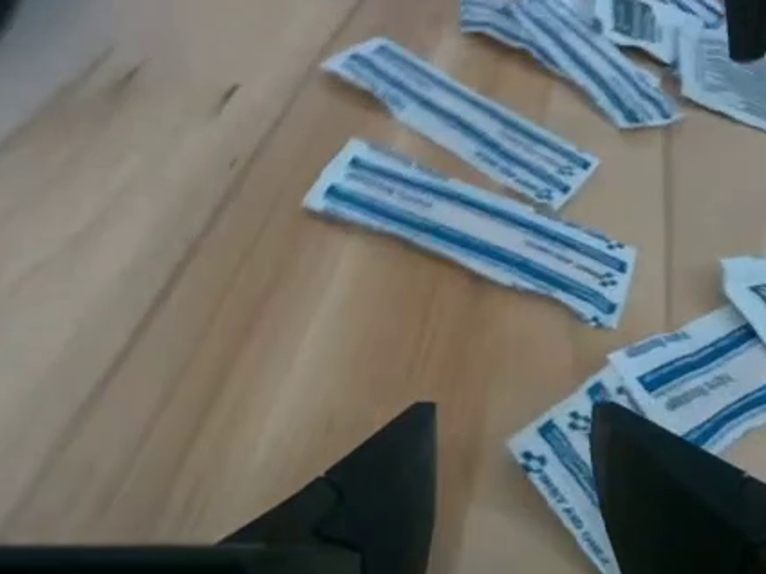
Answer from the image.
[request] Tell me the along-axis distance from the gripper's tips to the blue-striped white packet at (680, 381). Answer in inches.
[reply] 1.3 in
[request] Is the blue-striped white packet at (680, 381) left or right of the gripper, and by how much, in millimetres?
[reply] 42 mm to the right
